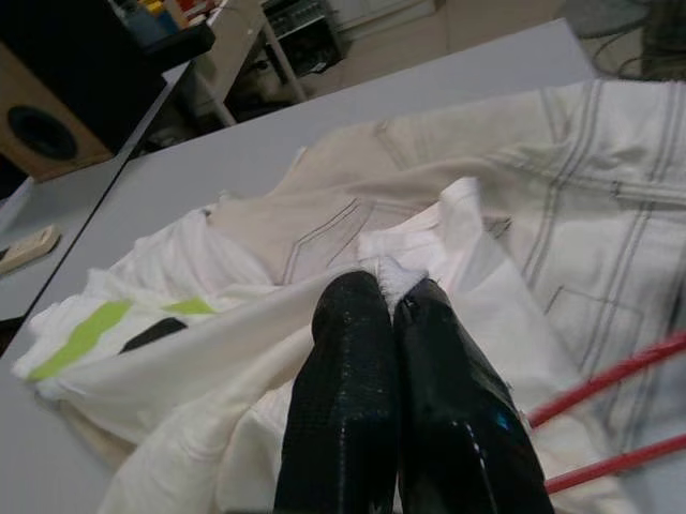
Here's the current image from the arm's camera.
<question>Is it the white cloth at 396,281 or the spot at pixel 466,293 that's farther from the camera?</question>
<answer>the spot at pixel 466,293</answer>
